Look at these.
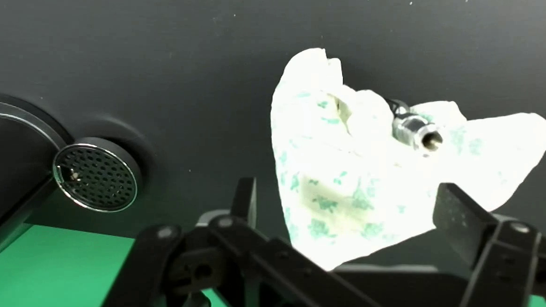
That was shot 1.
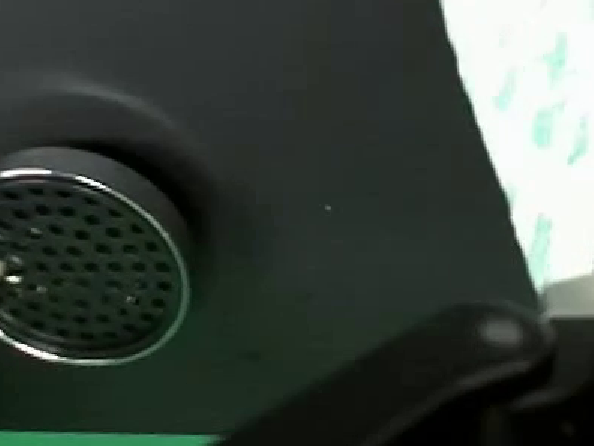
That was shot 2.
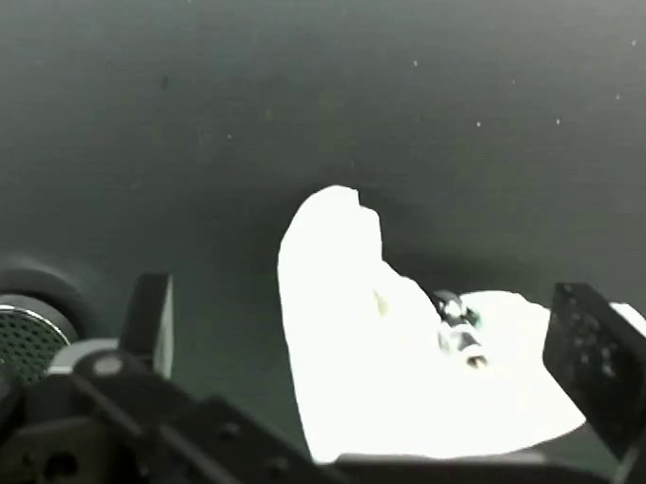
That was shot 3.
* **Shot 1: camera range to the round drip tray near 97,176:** 37.0 cm
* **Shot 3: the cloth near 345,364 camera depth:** 32.8 cm
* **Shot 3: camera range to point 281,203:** 46.0 cm
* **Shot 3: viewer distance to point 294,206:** 46.2 cm
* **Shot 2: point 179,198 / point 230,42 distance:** 7.2 cm
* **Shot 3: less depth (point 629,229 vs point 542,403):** point 542,403
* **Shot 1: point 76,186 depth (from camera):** 38.0 cm
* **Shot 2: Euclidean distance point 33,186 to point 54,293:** 4.9 cm
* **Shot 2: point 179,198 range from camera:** 42.6 cm
